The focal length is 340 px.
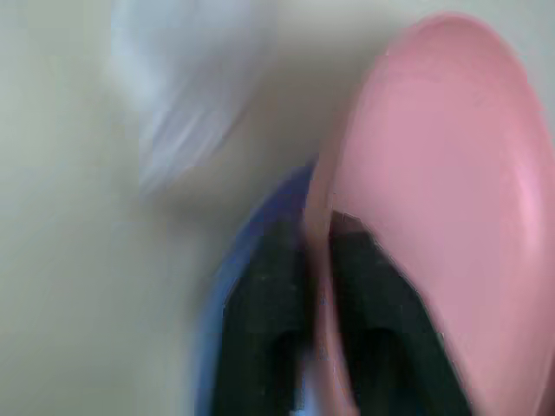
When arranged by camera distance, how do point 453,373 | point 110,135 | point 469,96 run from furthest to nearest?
point 469,96 > point 110,135 > point 453,373

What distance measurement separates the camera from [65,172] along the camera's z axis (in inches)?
4.21

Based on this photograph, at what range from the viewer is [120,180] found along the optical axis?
114 mm

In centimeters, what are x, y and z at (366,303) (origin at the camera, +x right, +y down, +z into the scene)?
(1.7, 1.7, 6.2)

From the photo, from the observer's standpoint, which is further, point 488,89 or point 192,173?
point 488,89

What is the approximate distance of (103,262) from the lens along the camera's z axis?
0.362 feet

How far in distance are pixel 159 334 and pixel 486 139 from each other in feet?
0.594

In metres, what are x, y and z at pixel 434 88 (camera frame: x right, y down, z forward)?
(0.068, -0.051, 0.144)

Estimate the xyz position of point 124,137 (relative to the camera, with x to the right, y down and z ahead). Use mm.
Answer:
(-50, -24, 115)

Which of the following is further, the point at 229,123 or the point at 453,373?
the point at 229,123

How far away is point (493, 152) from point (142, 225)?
7.11 inches

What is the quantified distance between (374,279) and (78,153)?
0.321 ft

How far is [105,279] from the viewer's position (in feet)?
0.362

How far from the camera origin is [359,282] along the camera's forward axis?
6.5cm

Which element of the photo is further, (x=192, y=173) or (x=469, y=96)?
(x=469, y=96)

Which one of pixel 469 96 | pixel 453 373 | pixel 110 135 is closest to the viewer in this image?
pixel 453 373

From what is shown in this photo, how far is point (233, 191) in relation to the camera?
0.433 feet

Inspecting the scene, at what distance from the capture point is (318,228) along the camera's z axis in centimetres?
7.9

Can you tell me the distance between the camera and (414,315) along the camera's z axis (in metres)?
0.061

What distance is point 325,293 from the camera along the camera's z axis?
0.241ft

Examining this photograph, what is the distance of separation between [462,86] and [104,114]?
0.153 m
